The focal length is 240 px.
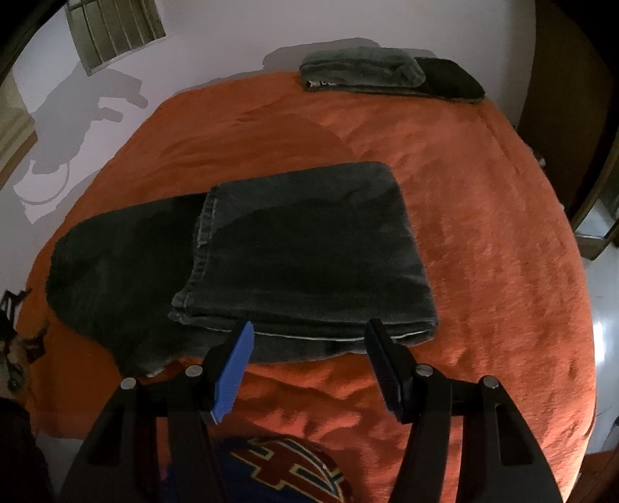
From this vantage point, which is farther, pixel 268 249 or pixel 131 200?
pixel 131 200

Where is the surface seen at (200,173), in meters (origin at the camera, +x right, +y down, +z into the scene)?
(-0.236, -0.193, 0.450)

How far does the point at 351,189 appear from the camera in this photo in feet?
1.090

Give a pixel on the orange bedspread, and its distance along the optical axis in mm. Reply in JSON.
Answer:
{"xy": [484, 232], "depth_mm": 293}

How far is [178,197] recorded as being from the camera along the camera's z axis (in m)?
0.389

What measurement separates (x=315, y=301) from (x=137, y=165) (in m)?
0.735

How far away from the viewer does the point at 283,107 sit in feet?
1.869

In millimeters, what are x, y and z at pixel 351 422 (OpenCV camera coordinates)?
(42, 163, 203)

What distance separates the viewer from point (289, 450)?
18.8cm

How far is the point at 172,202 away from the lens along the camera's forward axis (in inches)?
15.18

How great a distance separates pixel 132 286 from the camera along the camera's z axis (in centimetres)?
30.7

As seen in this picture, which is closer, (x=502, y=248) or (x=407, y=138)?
(x=502, y=248)

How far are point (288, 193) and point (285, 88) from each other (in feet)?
1.974

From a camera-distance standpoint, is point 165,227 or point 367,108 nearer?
point 165,227

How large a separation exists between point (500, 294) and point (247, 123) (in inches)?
26.27

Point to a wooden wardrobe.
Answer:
[565,96]

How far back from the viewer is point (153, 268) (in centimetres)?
32.0

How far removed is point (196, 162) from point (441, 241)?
0.528 metres

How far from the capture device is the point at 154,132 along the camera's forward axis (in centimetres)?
68.3
